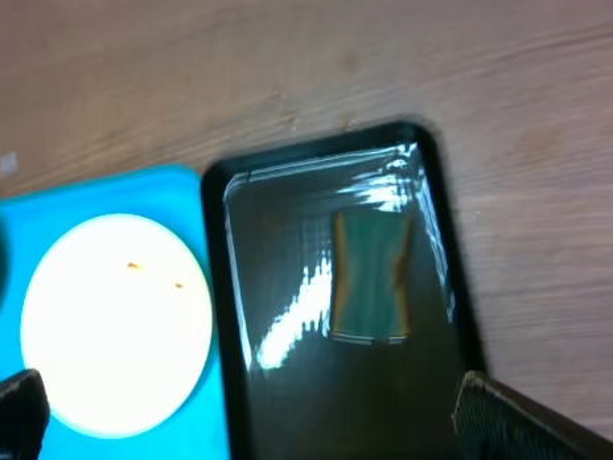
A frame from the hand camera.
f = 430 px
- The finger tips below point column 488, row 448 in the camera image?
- No.
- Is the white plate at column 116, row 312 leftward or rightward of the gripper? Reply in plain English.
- Going by the photo, left.
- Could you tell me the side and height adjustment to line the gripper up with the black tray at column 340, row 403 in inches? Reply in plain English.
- Shift it 2.7 inches right and 7.3 inches down.
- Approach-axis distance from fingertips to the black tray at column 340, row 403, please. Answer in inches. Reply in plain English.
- 7.0 inches ahead.
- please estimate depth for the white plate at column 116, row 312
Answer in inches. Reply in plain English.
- That's 15.4 inches.
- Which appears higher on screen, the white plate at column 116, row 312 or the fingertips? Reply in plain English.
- The white plate at column 116, row 312 is higher in the picture.
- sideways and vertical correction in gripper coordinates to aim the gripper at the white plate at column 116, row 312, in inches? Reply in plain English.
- Move the gripper 4.9 inches left and 6.1 inches down.
